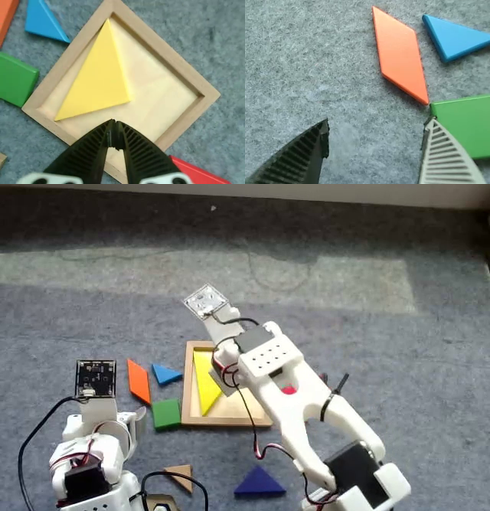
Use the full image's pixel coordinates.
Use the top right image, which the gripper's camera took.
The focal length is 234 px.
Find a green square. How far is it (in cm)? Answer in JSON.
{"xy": [474, 123], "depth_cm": 13.2}
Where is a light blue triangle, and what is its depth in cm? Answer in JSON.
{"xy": [457, 36], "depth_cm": 14.5}
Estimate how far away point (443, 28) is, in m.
0.148
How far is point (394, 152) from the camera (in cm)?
14.6
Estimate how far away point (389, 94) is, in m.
0.154
